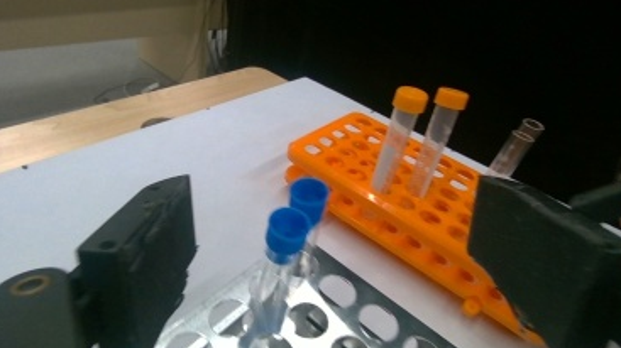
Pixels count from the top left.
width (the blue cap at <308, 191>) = 14 mm
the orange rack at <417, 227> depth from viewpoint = 269 mm
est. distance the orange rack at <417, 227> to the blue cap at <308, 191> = 146 mm
